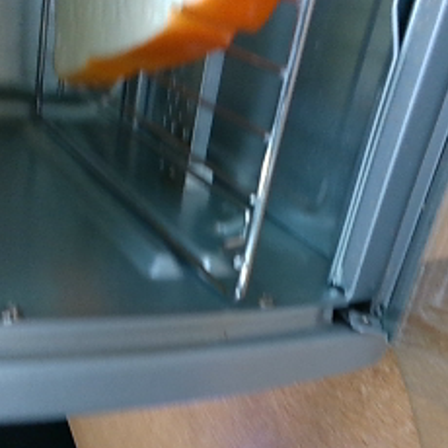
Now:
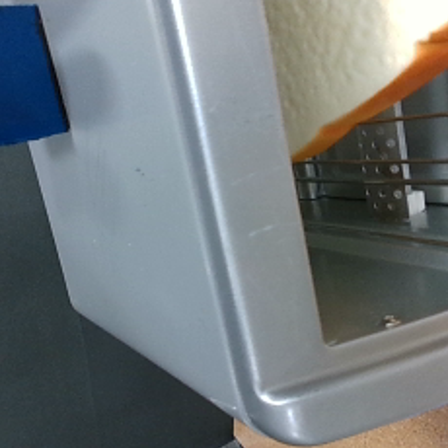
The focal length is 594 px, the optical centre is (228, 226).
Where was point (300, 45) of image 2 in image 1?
out of view
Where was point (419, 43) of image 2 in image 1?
[173, 8]
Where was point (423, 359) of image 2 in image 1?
[13, 365]
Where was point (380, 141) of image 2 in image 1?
[183, 97]
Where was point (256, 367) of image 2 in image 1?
out of view
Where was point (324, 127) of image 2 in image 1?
[90, 56]
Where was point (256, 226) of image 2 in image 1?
out of view
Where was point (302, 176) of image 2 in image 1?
[125, 98]
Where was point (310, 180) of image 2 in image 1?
[129, 106]
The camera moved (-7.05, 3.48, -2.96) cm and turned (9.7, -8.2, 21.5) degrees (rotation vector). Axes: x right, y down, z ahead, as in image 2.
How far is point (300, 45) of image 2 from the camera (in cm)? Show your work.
In image 1: out of view, so can't triangulate
Estimated depth ≈ 24.9 cm
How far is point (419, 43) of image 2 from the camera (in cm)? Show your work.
In image 1: (173, 8)
Lens distortion: small
Without the rotation = (173, 8) rotated by (-9.7, 8.2, -21.5) degrees = (203, 134)
Disparity in x = 203 - 419 = -216 px
Pixels from centre = 203 - 228 = -25 px
Depth = (focal length · move right - pixels from centre · move ahead) / disparity = (594 · (-7.05) - (-25) · (-2.96)) / (-216) = (-4187.7 - 74) / (-216) = -4261.7 / (-216) = 19.7 cm
